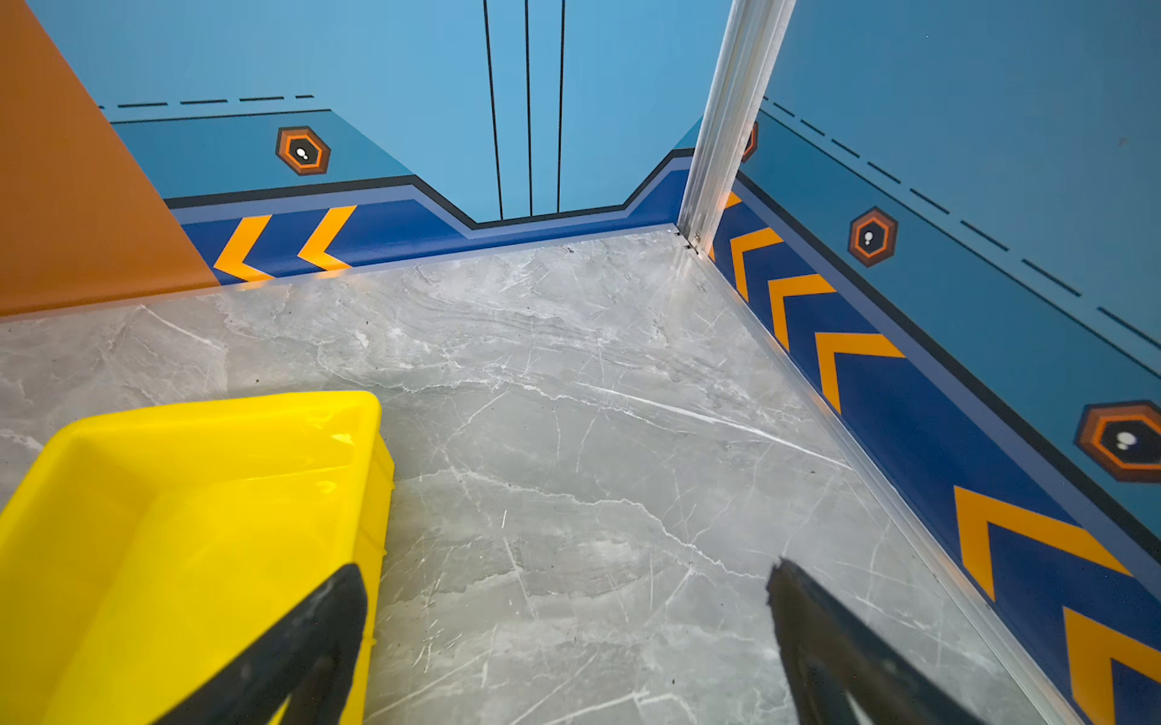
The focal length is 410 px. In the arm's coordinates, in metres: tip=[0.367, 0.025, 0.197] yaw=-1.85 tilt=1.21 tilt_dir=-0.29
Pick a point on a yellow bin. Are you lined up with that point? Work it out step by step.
Yellow bin: at (179, 519)
Spot straight below the gripper: (556, 683)
Offset right in the image ≈ -0.254 m
Offset up in the image ≈ 0.083 m
Image right, in the arm's axes = (cos(yaw), sin(yaw)) = (cos(-1.85), sin(-1.85)) = (-0.276, -0.961)
Image up, in the arm's axes = (-sin(yaw), cos(yaw)) = (0.961, -0.276)
Move = offset right · image right + offset up · image up = -0.254 · (-0.276, -0.961) + 0.083 · (0.961, -0.276) = (0.150, 0.221) m
Goal = tip + move = (0.367, 0.025) + (0.150, 0.221) = (0.517, 0.246) m
Length of the move = √(0.150² + 0.221²) = 0.267 m
Lined up (within 0.02 m)? 0.267 ≥ 0.02, so no
